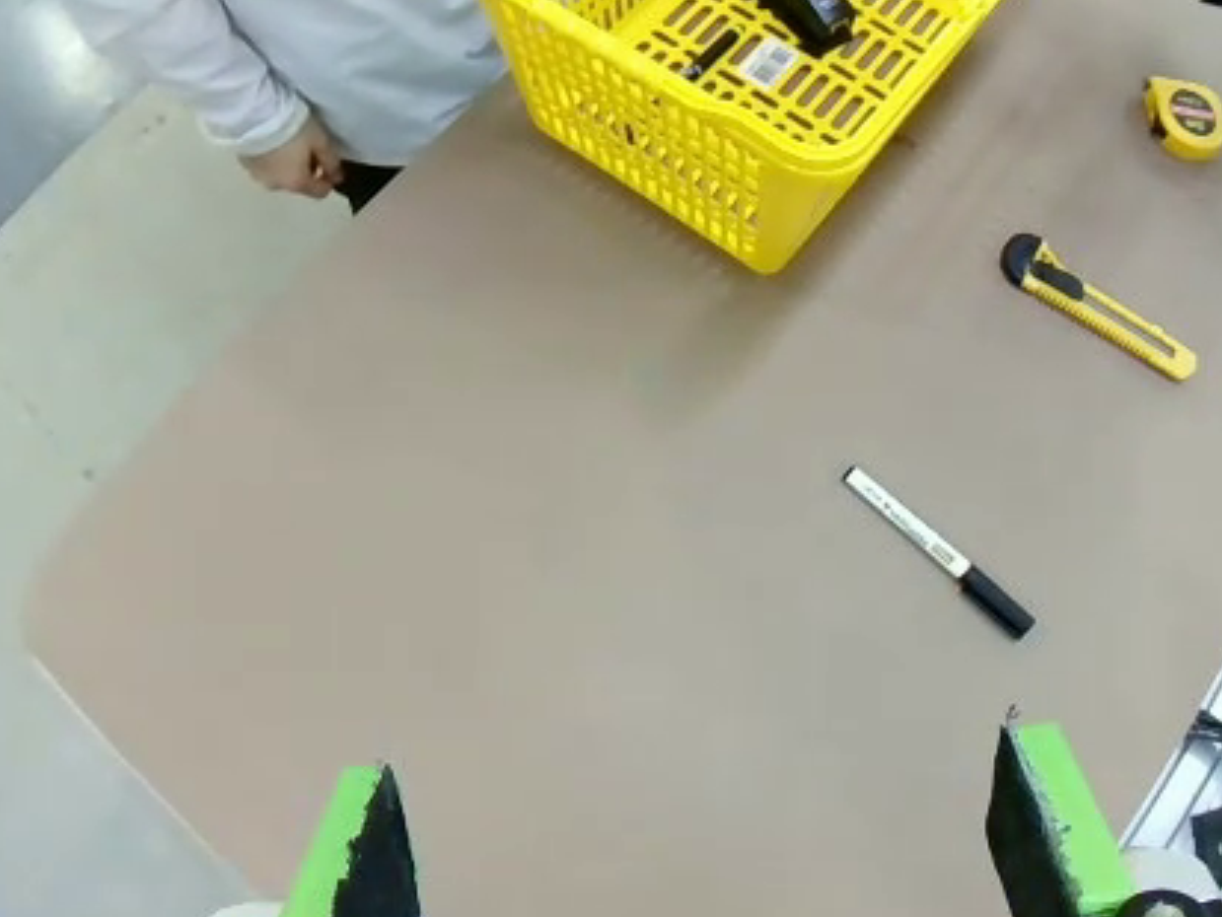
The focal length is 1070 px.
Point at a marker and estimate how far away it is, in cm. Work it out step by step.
Position in the image: (939, 551)
Edges: (848, 470), (1029, 632)
Apparent span = √((1029 - 848)² + (632 - 470)²) = 243 px
Real span ≈ 13.9 cm
Distance = focal length · real span / apparent span = 1070 · 13.9 / 243 = 61.2 cm
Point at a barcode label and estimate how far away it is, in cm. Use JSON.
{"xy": [776, 57], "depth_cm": 68.5}
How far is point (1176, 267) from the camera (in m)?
0.646
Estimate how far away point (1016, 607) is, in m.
0.569
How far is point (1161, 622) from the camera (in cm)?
57.3
